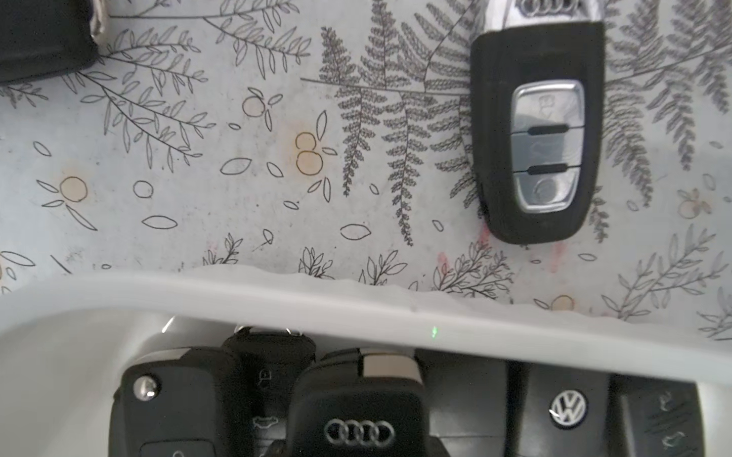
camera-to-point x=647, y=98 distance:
127 millimeters.
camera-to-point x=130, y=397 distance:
86 millimeters.
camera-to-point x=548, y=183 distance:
111 millimeters.
